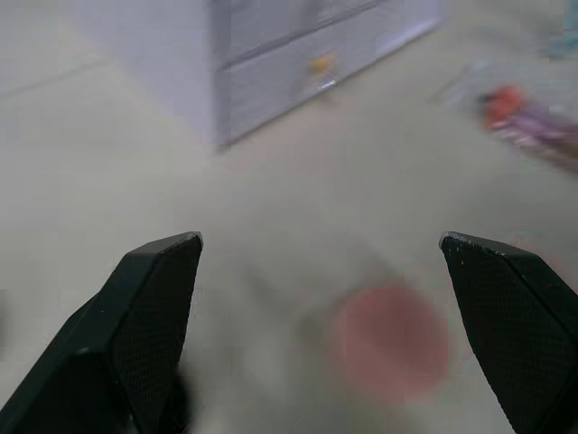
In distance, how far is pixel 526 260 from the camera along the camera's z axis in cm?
7.3

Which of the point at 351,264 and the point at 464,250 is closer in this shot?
the point at 464,250

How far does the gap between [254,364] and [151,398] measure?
0.089m

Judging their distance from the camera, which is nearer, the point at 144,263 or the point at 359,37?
the point at 144,263

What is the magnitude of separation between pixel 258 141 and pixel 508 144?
0.190 meters

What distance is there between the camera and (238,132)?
231 mm

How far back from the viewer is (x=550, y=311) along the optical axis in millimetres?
61

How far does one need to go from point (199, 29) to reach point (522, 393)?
0.187 m

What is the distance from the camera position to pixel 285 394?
0.144 meters

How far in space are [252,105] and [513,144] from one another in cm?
20.0

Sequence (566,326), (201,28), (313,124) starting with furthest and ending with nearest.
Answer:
(313,124), (201,28), (566,326)

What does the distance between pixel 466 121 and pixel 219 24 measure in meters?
0.206

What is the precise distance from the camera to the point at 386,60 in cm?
31.6

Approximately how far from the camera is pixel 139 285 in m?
0.065

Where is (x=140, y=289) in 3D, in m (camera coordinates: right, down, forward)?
(-0.027, 0.013, 0.064)

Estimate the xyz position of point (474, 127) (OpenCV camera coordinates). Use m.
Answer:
(0.145, -0.069, 0.274)

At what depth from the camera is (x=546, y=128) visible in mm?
276

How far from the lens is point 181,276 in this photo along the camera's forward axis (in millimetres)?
84

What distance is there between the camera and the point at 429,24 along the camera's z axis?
337mm

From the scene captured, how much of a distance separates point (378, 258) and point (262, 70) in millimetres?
126

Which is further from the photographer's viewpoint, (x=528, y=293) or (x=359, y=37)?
(x=359, y=37)

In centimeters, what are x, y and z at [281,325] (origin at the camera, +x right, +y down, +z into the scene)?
(-0.3, 5.1, 16.4)

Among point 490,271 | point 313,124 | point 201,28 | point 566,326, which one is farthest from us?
point 313,124
